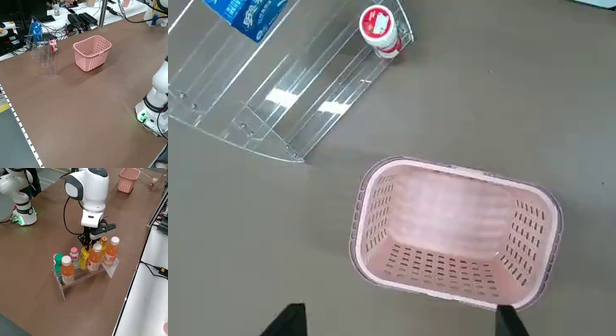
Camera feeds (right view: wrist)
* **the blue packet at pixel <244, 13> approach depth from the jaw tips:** 24.1 cm.
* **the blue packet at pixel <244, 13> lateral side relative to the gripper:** Left.
